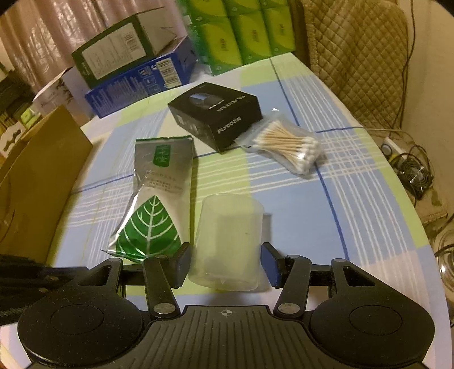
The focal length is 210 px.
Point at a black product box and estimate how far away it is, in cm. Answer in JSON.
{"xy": [215, 113], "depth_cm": 24.6}
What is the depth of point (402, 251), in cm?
13.6
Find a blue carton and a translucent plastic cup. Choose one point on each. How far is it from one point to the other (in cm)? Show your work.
Blue carton: pixel (136, 82), depth ≈ 42.6 cm
Translucent plastic cup: pixel (227, 241), depth ≈ 13.2 cm
Offset in the image plane ≈ 37.2 cm
Depth offset = 42.6 - 13.2 = 29.4 cm
Straight-line distance = sqrt(offset in the image plane^2 + depth offset^2) = sqrt(37.2^2 + 29.4^2) = 47.4 cm
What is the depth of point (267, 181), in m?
0.22
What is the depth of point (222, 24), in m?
0.35
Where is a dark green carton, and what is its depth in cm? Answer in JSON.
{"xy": [119, 54], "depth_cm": 36.2}
